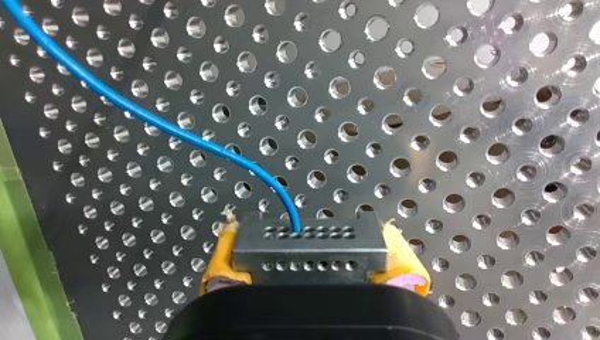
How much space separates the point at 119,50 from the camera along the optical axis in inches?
8.34

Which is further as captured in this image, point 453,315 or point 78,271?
point 78,271

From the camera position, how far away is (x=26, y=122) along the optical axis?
0.242 metres

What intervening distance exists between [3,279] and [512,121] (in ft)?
1.086

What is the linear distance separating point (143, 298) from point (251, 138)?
0.129 meters

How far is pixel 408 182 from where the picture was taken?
0.194m

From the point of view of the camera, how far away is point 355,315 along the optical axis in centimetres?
7.7

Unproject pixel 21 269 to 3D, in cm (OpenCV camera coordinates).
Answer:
(-18.6, 5.8, 28.3)

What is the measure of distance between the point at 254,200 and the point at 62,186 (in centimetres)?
11.9

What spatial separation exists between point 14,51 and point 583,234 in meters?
0.292

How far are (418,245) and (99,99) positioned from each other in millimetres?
179

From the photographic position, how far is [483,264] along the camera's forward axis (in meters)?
0.199

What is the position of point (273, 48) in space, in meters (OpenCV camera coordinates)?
(-0.013, -0.060, 0.191)

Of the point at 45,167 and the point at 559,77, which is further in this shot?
the point at 45,167

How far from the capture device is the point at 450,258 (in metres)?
0.201

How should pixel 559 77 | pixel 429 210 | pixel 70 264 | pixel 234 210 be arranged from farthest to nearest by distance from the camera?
pixel 70 264 → pixel 234 210 → pixel 429 210 → pixel 559 77

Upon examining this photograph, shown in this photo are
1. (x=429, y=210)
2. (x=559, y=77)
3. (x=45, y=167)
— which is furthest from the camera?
(x=45, y=167)

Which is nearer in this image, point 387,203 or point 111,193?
point 387,203

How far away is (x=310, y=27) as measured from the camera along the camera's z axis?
18.4cm

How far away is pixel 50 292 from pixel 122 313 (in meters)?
0.055

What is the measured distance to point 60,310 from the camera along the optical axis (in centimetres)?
28.6

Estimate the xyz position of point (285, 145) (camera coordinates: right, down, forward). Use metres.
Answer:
(-0.008, -0.018, 0.204)

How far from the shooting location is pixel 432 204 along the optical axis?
195 mm
